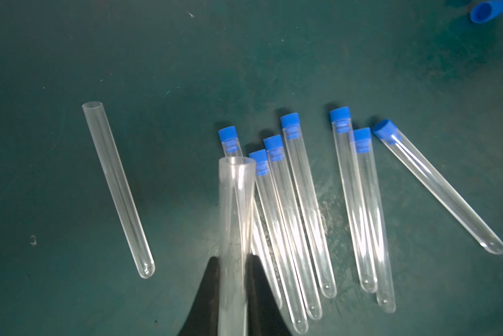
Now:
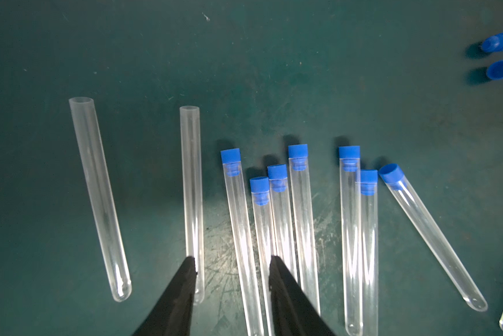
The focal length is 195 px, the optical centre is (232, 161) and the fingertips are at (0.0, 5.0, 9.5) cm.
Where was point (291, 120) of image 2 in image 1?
[281, 94]
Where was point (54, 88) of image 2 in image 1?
[68, 99]
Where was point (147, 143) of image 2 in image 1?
[152, 134]
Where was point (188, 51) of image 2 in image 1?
[178, 48]
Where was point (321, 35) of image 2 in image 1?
[299, 12]
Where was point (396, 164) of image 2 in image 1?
[388, 119]
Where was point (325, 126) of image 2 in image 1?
[315, 95]
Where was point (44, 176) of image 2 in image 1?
[69, 176]
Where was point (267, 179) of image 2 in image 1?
[264, 150]
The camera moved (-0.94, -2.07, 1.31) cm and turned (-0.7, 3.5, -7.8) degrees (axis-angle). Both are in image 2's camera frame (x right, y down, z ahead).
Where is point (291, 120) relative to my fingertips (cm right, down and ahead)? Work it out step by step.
Same point in image 1: (281, 94)
Lens distortion: small
With the camera's turn undone = (281, 94) rotated by (0.7, -3.5, 7.8) degrees = (277, 99)
Disparity in y = 99 - 120 = -21 px
Pixels from centre = 99 - 161 = -62 px
Depth = (focal length × move down - pixels from centre × move ahead) / disparity = (195 × (-2.07) - (-62) × 1.31) / (-21) = (-403.65 - (-81.22)) / (-21) = -322.43 / (-21) = 15.4 cm
Right of the camera ≈ 4.6 cm
Down from the camera ≈ -3.0 cm
Offset = (right, down, depth) - fingertips = (4.6, -3.0, 15.4) - (0.0, 5.0, 9.5) = (4.6, -8.0, 5.9) cm
Would closing now pinch that exact spot? no
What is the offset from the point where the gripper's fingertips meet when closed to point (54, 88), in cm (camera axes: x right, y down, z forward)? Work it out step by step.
Same point in image 1: (68, 99)
Lens distortion: small
With the camera's turn undone = (68, 99) rotated by (0.7, -3.5, 7.8) degrees = (57, 69)
Disparity in y = 69 - 88 = -19 px
Pixels from centre = 69 - 161 = -92 px
Depth = (focal length × move down - pixels from centre × move ahead) / disparity = (195 × (-2.07) - (-92) × 1.31) / (-19) = (-403.65 - (-120.52)) / (-19) = -283.13 / (-19) = 14.9 cm
Right of the camera ≈ -13.7 cm
Down from the camera ≈ -5.2 cm
Offset = (right, down, depth) - fingertips = (-13.7, -5.2, 14.9) - (0.0, 5.0, 9.5) = (-13.7, -10.2, 5.4) cm
Would closing now pinch that exact spot? no
